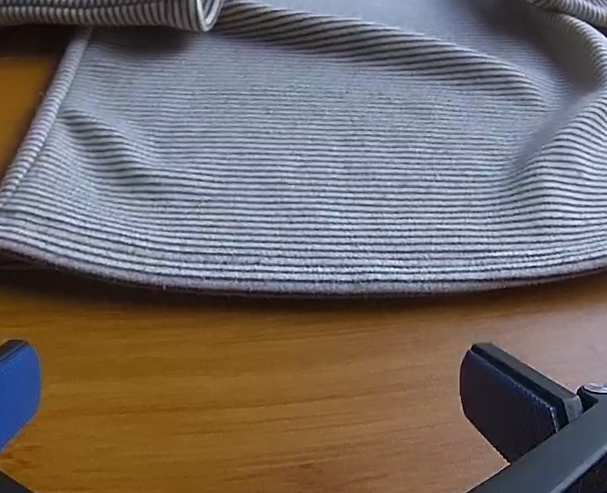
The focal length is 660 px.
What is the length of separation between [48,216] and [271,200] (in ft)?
0.267

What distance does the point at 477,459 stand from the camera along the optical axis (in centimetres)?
18.1

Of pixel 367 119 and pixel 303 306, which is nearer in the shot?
pixel 303 306

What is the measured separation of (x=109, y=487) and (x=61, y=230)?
0.300 feet

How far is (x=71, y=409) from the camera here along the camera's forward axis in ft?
0.589

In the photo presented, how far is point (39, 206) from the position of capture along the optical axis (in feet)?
0.718

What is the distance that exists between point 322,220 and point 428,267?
0.042 m

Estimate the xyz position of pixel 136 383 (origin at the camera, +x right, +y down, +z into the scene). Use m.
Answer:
(-0.049, 0.041, 0.189)

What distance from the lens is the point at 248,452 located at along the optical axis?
0.581ft

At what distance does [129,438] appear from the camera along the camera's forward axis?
0.577 feet

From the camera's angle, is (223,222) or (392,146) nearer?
(223,222)

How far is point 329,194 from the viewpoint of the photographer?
0.251m

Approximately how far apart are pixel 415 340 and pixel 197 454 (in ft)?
0.260

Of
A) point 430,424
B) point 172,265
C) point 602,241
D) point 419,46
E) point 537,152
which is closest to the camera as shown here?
point 430,424

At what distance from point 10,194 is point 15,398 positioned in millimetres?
123

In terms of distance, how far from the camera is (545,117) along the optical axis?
30.3 centimetres

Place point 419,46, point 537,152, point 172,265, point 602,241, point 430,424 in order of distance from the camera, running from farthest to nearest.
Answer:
1. point 419,46
2. point 537,152
3. point 602,241
4. point 172,265
5. point 430,424

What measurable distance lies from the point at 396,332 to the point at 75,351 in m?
0.102

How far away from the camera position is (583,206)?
0.255m

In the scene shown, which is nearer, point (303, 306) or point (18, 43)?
point (303, 306)

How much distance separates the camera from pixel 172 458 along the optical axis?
173 mm

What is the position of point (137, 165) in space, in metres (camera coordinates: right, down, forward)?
(-0.064, -0.031, 0.250)

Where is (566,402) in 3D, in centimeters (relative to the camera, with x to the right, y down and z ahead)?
(4.4, 2.6, 10.2)
